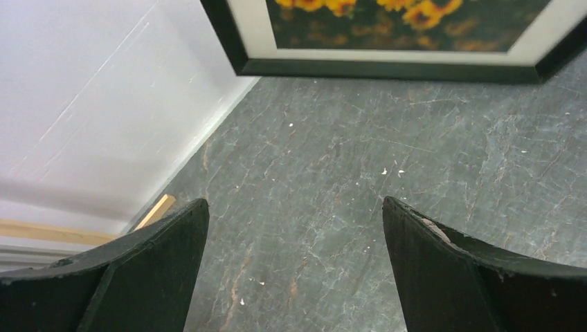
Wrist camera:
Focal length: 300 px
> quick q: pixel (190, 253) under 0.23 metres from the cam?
yes
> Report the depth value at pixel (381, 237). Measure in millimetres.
about 437 millimetres
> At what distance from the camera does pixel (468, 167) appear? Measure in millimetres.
about 419 millimetres
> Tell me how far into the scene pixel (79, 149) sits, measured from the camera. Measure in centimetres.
about 52.9 centimetres
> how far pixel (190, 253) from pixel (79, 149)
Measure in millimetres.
about 537 millimetres
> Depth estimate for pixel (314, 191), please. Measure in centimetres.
about 50.7 centimetres
